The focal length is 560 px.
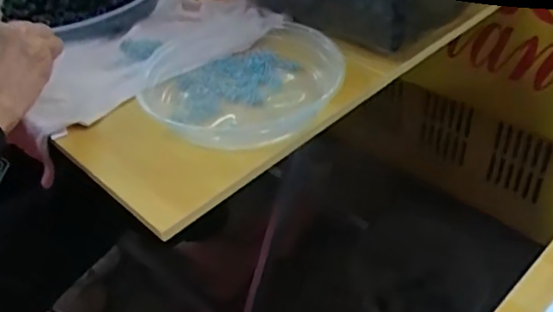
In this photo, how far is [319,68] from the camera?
0.64 meters

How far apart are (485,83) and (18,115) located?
2.436ft

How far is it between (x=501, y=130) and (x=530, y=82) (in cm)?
20.9

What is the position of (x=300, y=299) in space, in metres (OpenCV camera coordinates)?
(0.048, 0.290, 1.134)

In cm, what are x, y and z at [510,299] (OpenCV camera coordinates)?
(19.3, 11.8, 46.0)

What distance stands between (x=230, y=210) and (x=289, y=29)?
0.54m

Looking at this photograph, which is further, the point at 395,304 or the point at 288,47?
the point at 395,304

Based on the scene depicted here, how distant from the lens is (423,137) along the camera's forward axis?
1275mm

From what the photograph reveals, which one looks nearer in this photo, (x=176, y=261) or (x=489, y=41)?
(x=489, y=41)

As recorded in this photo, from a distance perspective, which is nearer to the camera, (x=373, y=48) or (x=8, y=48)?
(x=8, y=48)

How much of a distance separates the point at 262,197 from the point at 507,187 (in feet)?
1.66

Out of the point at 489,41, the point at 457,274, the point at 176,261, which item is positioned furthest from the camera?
the point at 176,261

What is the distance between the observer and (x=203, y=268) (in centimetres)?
118.7

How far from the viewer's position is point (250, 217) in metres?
1.14

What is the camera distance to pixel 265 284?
112.9cm

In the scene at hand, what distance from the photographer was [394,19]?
0.64m

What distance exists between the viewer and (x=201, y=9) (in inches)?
32.61

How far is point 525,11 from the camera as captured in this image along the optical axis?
2.701 feet

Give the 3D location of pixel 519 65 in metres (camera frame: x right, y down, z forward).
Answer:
(0.387, -0.143, 0.890)

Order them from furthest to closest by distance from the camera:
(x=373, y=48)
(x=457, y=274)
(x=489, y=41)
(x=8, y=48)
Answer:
(x=457, y=274), (x=489, y=41), (x=373, y=48), (x=8, y=48)

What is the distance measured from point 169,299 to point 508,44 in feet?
2.81

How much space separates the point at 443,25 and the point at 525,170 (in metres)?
0.52

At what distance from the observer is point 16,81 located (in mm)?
592
